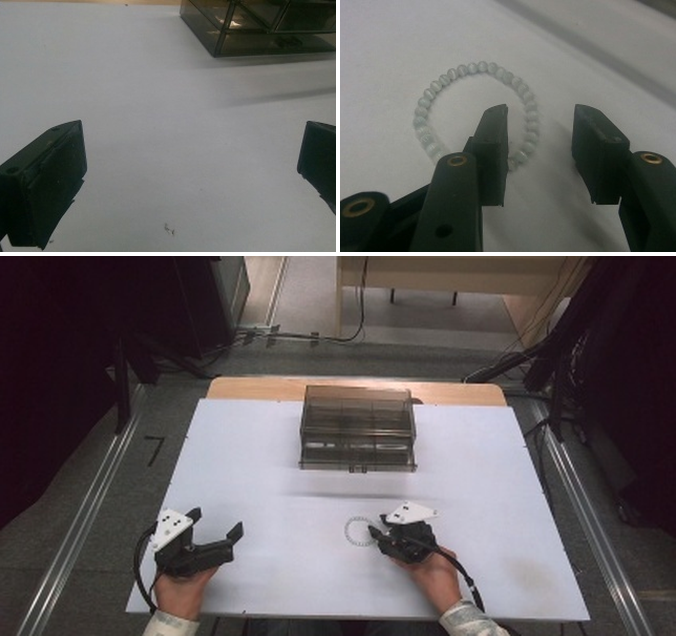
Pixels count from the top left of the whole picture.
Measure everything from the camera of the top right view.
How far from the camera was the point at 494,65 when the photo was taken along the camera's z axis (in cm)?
13.3

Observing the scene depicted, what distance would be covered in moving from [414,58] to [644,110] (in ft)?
0.440

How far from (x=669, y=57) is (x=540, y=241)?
0.421 feet

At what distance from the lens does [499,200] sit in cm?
7.4

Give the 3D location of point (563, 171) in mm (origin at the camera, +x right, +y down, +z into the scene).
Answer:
(26, 21, 104)

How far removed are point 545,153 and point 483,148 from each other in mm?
44

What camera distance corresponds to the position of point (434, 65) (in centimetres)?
13.7

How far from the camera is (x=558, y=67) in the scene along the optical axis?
5.16 inches

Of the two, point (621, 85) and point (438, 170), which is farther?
point (621, 85)

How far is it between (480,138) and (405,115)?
65 millimetres

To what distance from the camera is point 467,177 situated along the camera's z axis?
0.209 ft

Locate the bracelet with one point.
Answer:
[475, 107]

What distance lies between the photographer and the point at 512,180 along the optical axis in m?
0.104

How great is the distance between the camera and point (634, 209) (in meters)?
0.064

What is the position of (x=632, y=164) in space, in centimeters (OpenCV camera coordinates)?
(3.8, 1.2, 6.6)

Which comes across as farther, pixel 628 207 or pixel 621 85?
pixel 621 85

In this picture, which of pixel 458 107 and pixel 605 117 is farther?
pixel 458 107

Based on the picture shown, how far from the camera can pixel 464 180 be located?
63 millimetres
